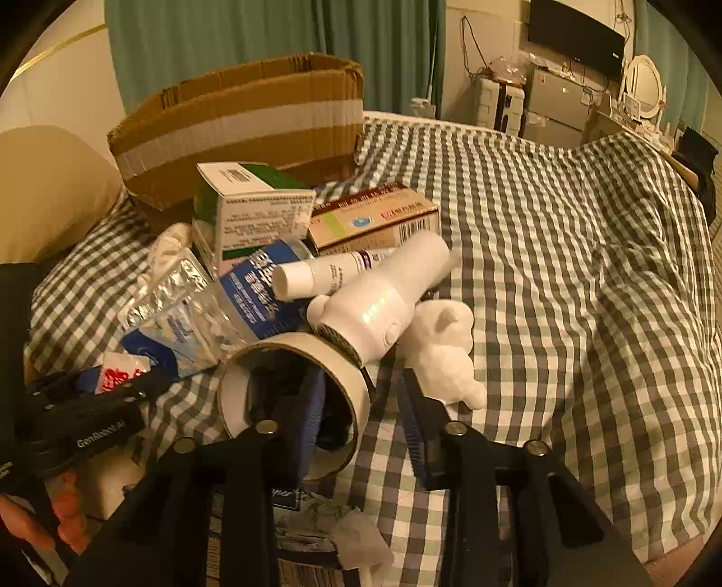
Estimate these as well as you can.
Is the spot at pixel (520, 169) nearer to the point the photo was taken from than the spot at pixel (389, 365)?
Answer: no
From the camera's viewpoint, is the checked bed at pixel (564, 235) closer in than the tape roll at pixel (349, 382)?
Answer: no
I need to know which is nearer the camera, the spot at pixel (291, 433) or the spot at pixel (247, 75).
Answer: spot at pixel (291, 433)
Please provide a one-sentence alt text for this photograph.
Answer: A black gripper is positioned before a pile of assorted household items on a bed with a checked cover.
What's the depth to the cardboard box at pixel (244, 131) (centimeters)?
Answer: 21.1
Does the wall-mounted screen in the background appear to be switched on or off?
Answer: Switched off
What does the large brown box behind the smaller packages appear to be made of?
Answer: Corrugated cardboard
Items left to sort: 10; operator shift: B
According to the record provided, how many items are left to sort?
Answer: 10 items
